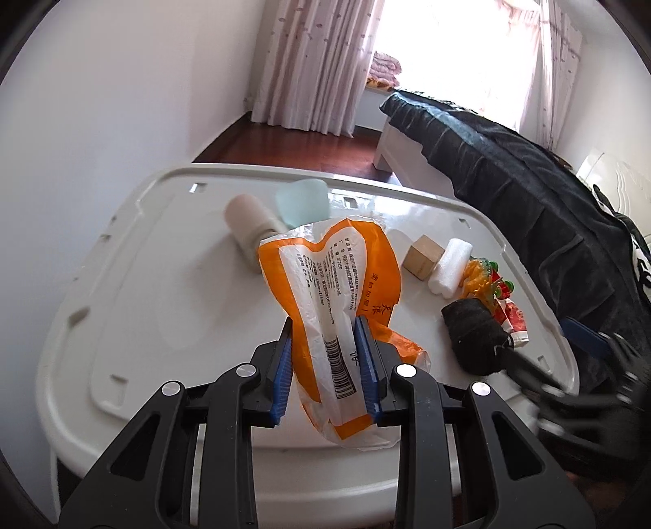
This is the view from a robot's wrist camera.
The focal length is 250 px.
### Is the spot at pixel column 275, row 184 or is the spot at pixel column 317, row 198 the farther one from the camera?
The spot at pixel column 275, row 184, by depth.

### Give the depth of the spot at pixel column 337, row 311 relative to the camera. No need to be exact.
It's 5 inches away.

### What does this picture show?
A gripper holds an orange and white packet over a white table with several small items on it, in a room with a bed and a curtained window.

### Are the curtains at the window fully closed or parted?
Parted

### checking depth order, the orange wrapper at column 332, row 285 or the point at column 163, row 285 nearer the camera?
The orange wrapper, by the look of it.

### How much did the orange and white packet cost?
The photo doesn't show its price, so I can't tell.

